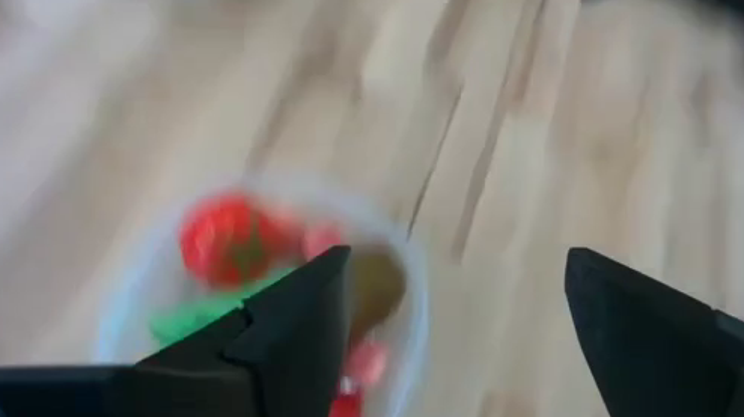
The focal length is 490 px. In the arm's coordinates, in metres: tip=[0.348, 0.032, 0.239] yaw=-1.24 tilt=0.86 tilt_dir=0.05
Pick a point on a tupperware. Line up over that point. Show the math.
Tupperware: at (401, 360)
Spot straight below the gripper: (321, 371)
Offset right in the picture ≈ 0.054 m
Offset up in the picture ≈ 0.009 m
Picture right, in the arm's axes = (cos(yaw), sin(yaw)) = (cos(-1.24), sin(-1.24)) = (0.325, -0.946)
Picture up, in the arm's axes = (-sin(yaw), cos(yaw)) = (0.946, 0.325)
Move = offset right × picture right + offset up × picture up = 0.054 × (0.325, -0.946) + 0.009 × (0.946, 0.325) = (0.026, -0.048) m
Target = tip + move = (0.348, 0.032) + (0.026, -0.048) = (0.374, -0.016) m
Length of the move = √(0.026² + (-0.048)²) = 0.055 m
Lined up already (within 0.02 m)? 0.055 ≥ 0.02, so no
